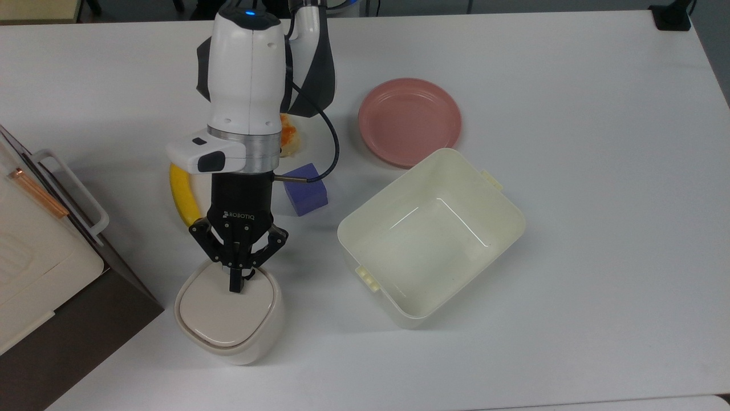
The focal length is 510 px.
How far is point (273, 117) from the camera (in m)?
0.602
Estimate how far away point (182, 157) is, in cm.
56.7
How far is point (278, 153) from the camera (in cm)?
62.8
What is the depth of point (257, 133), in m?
0.591
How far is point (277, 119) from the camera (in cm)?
60.9
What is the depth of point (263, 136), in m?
0.595
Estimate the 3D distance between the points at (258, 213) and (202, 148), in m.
0.111
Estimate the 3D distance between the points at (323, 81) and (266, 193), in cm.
16.8
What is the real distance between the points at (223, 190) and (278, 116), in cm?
11.3
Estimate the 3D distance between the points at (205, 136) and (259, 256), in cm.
17.3
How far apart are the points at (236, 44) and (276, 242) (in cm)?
25.1
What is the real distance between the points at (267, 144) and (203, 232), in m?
0.157
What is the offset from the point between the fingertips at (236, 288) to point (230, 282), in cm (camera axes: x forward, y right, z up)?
-1.6, -0.5, 1.1
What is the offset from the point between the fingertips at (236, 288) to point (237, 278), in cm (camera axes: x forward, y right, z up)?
-1.8, 0.5, 1.6
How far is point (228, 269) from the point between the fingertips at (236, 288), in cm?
3.5
